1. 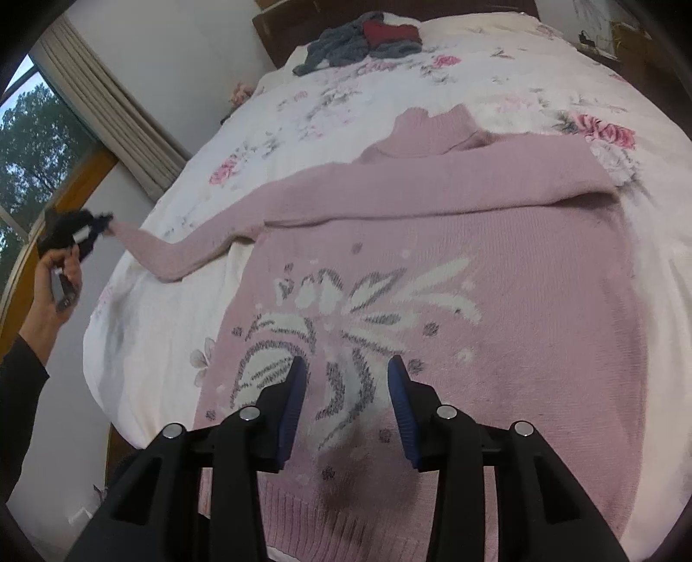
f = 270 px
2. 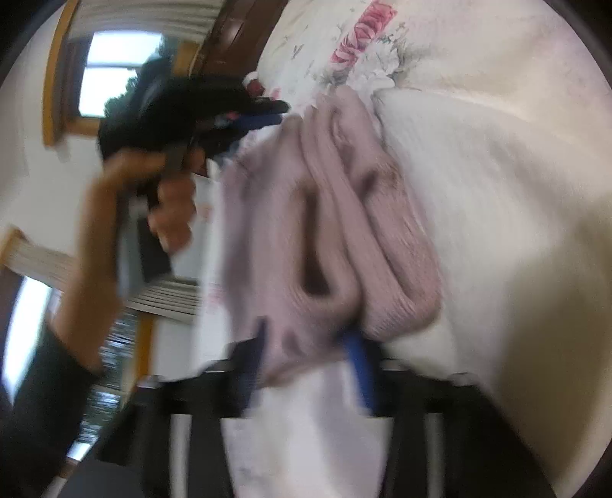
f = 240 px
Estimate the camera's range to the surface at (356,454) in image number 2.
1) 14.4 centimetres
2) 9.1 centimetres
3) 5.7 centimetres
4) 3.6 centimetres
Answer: 2)
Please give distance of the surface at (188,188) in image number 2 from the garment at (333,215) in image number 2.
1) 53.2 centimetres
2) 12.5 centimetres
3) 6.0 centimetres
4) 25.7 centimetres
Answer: 2)
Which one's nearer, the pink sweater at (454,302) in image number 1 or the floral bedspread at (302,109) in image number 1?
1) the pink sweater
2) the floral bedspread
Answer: 1)
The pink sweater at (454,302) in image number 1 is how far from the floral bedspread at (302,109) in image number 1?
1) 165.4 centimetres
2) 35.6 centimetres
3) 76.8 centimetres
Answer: 3)
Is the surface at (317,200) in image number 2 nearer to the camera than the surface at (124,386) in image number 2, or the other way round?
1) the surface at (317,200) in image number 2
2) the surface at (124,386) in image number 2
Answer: 1)
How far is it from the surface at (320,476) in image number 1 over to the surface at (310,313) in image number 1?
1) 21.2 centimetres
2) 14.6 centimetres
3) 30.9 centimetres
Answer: 2)
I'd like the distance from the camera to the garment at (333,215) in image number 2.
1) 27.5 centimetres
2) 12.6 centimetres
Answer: 2)
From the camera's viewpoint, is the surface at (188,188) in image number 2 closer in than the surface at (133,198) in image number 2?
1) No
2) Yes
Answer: 1)
